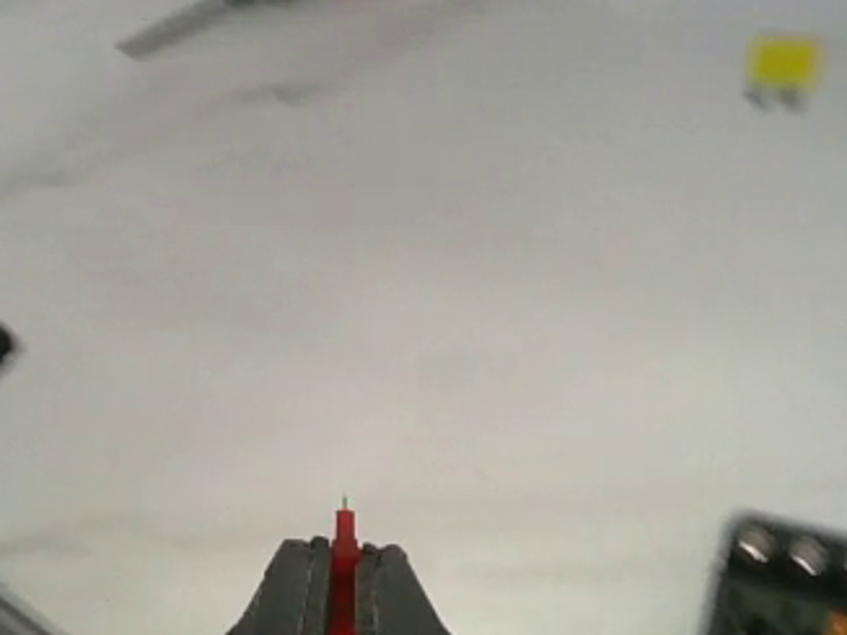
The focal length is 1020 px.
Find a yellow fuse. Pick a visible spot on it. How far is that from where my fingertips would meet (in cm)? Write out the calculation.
Where the fingertips would meet: pixel (323, 565), depth ≈ 14.9 cm
Yellow fuse: pixel (783, 60), depth ≈ 30.8 cm
Forward = object depth − fingertip depth = 30.8 − 14.9 = 15.9 cm
Right of the fingertips ≈ 13.4 cm
Down from the fingertips ≈ -13.4 cm
Distance = √(forward² + right² + down²) = √(15.9² + 13.4² + (-13.4)²) = 24.7 cm
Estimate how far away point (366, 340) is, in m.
0.395
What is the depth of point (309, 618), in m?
0.108
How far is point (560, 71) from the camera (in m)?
0.350
